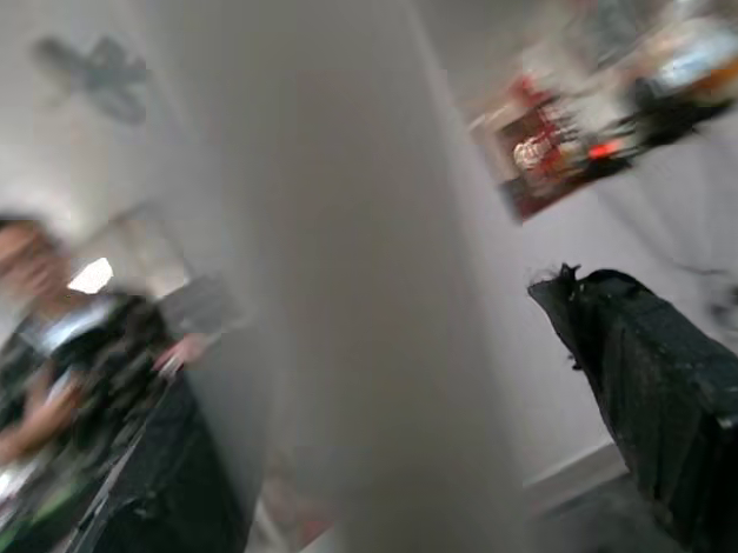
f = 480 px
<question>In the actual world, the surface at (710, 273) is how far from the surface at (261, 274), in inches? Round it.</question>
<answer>approx 39 in</answer>
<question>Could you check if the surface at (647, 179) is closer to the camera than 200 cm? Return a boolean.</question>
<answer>true</answer>
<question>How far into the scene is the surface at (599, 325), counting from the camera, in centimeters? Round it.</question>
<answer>Estimated at 8 cm.</answer>
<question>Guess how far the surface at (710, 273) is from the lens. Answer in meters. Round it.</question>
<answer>Looks like 0.84 m.</answer>
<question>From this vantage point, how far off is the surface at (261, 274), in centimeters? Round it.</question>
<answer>About 9 cm from the camera.</answer>
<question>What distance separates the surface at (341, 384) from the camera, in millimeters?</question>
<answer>Its depth is about 96 mm.</answer>
